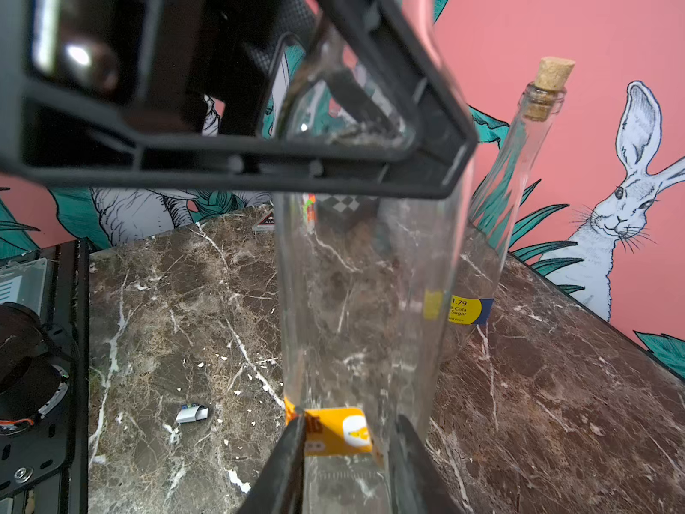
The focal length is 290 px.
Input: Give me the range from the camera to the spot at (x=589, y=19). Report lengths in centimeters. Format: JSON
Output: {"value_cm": 40}
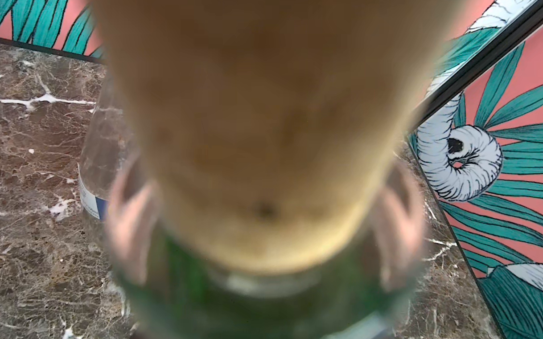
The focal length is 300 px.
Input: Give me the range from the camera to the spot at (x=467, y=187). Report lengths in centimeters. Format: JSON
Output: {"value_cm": 71}
